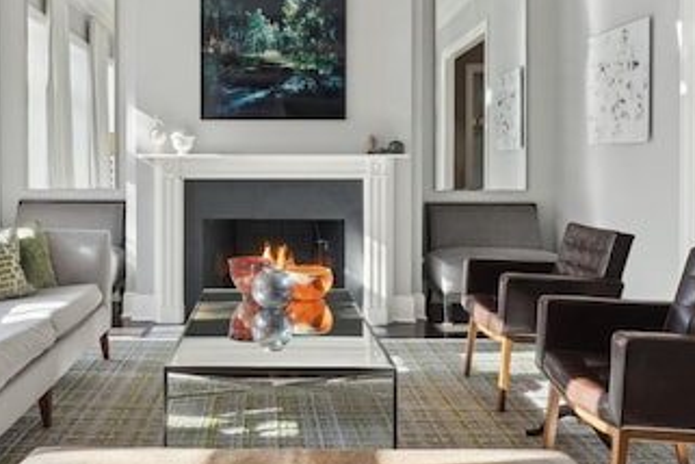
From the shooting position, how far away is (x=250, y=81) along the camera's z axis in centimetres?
526

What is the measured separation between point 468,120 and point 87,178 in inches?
116

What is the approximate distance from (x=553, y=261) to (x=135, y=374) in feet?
8.80

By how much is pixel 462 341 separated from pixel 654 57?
1.95 meters

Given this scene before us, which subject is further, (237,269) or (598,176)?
(598,176)

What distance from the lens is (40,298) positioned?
3.66 m

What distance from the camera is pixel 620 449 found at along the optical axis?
245 centimetres

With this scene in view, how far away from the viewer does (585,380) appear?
2655 millimetres

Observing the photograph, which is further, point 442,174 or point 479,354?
point 442,174

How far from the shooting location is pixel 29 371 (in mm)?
2877

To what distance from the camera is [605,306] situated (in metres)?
3.04

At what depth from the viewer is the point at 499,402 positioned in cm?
359

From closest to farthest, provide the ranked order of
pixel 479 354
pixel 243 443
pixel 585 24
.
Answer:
pixel 243 443 → pixel 479 354 → pixel 585 24

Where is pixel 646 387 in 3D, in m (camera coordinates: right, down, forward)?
(0.85, 0.44, 2.39)

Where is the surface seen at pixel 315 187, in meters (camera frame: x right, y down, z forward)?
(-0.23, -0.31, 5.34)

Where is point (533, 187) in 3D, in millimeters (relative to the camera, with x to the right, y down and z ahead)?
(1387, -346, 6071)

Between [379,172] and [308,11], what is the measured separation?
1.19m

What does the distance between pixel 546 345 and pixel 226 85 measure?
3.06m

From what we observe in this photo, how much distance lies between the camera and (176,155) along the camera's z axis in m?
5.13

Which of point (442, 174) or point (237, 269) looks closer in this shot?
point (237, 269)

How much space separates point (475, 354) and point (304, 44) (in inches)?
91.0

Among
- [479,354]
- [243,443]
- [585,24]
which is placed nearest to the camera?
[243,443]

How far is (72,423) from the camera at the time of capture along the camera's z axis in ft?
10.6
